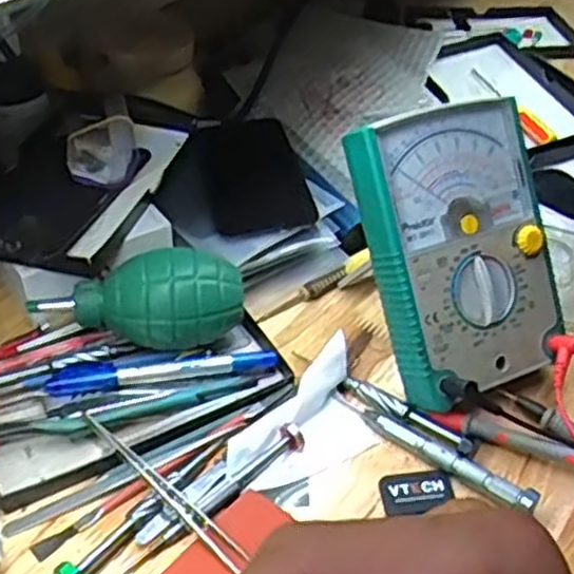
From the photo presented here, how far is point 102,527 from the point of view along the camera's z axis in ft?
1.35

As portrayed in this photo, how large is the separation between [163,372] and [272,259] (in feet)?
0.39

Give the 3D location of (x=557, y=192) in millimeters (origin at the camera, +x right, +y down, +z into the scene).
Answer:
(226, -79, 660)

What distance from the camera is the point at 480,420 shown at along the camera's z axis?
1.488 feet

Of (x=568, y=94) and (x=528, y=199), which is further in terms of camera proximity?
(x=568, y=94)

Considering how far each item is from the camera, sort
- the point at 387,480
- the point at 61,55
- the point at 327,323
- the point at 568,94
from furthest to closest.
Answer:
the point at 568,94
the point at 61,55
the point at 327,323
the point at 387,480

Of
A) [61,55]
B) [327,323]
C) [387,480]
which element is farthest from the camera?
[61,55]

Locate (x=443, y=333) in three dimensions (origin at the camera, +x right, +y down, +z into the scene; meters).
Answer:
(0.088, 0.026, 0.447)

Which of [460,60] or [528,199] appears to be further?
[460,60]

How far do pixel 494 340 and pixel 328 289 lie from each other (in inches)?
5.42

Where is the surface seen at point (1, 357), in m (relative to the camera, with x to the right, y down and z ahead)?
(-0.170, 0.042, 0.492)

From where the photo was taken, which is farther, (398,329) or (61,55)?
(61,55)

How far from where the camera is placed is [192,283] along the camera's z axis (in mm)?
467

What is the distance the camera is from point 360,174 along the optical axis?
0.45m

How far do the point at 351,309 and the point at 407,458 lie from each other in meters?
0.13

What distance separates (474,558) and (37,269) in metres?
0.40

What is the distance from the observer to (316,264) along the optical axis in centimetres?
57.5

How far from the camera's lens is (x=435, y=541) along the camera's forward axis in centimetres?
15.6

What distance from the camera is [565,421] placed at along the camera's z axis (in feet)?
1.50

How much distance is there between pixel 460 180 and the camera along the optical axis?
17.98 inches

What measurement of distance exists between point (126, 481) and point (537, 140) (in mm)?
474

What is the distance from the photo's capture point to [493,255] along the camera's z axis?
45.8 centimetres

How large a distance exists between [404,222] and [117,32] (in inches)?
13.08
